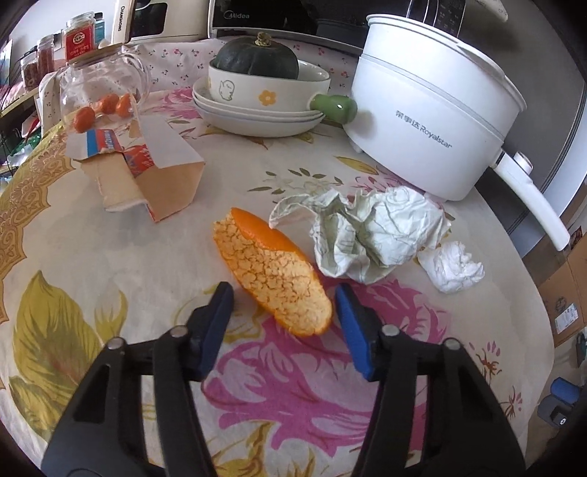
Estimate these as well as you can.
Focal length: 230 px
> I want to know how far pixel x=244, y=388 is from the camera. Answer in a sentence.
Pixel x=244, y=388 appears at a camera distance of 0.091 meters.
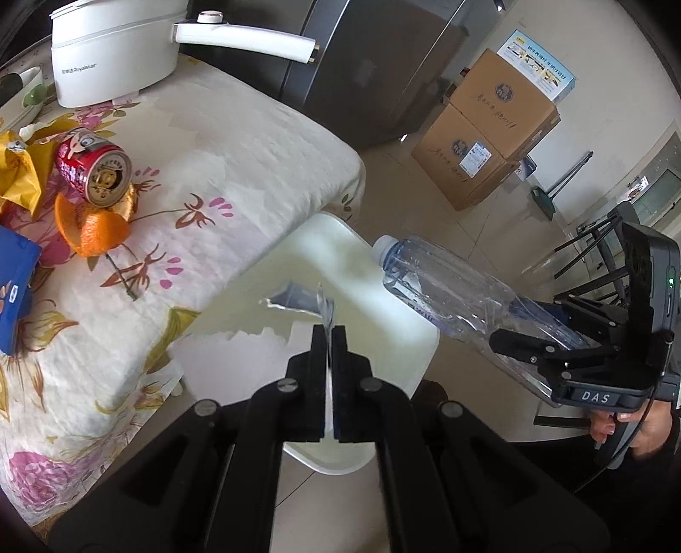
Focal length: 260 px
> I want to know how far pixel x=183, y=163 is from the camera. Answer in a sentence.
Pixel x=183, y=163 appears at a camera distance of 0.208 meters.
